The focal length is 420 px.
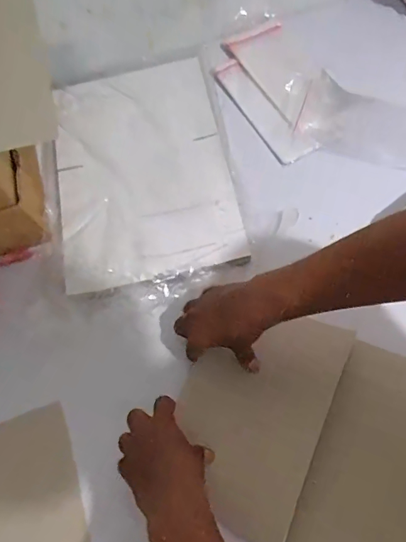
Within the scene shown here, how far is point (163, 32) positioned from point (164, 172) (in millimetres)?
234

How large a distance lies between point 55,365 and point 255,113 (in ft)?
1.49

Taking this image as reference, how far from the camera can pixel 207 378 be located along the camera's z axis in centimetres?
49.4

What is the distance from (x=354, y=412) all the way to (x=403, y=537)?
12.5 cm

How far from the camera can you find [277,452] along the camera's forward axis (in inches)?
18.53

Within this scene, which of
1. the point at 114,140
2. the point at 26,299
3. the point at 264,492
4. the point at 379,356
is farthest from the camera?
the point at 114,140

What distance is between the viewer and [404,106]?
2.018 ft

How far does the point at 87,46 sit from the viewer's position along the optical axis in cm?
63.2

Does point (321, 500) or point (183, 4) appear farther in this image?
point (183, 4)

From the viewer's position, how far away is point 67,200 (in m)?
0.58

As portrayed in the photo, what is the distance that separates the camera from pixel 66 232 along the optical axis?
1.790 ft

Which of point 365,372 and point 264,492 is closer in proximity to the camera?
point 264,492

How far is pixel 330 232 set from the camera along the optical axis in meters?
0.55

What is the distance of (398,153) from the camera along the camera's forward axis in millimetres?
584

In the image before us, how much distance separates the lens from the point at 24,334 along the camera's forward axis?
0.53 m

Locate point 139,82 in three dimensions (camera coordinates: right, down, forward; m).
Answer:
(-0.098, -0.289, 0.649)

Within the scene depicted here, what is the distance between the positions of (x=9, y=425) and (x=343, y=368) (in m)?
0.41

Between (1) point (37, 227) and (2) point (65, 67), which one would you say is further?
(2) point (65, 67)

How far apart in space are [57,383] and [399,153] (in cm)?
55.0

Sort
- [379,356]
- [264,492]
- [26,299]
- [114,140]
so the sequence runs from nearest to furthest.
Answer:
[264,492] < [379,356] < [26,299] < [114,140]

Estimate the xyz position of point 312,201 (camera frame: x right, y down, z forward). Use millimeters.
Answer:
(145, -93, 565)

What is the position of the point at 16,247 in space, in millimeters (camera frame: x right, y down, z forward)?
(-249, -32, 567)

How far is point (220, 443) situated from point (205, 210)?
0.29 meters
